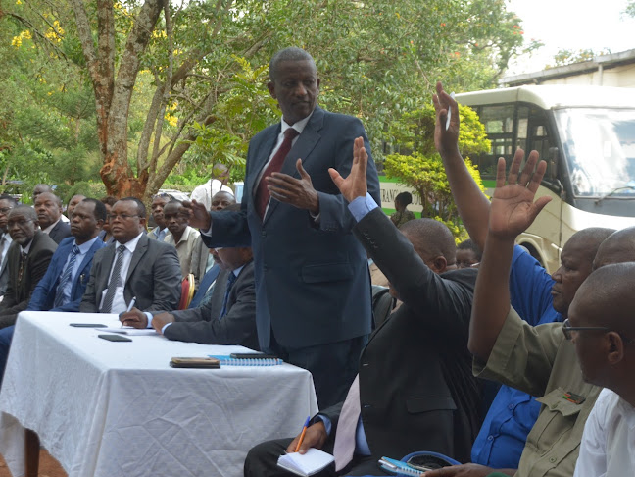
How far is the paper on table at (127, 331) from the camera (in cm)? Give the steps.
Opposite edges: (97, 330), (156, 333)
Actual size parallel to the image plane ≈ 32.0 cm
Size in the image = sqrt((156 - 97)^2 + (333 - 330)^2) = 59 px
Focal length ≈ 860 px
Distance from the camera = focal length * actual size / size in the image = 860 * 32.0 / 59 = 466.4 cm
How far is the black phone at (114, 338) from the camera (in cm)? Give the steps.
Opposite edges: (98, 337), (129, 337)
Actual size parallel to the image plane ≈ 15.1 cm
Size in the image = 129 - 98 = 31 px
Distance from the camera = focal length * actual size / size in the image = 860 * 15.1 / 31 = 418.9 cm
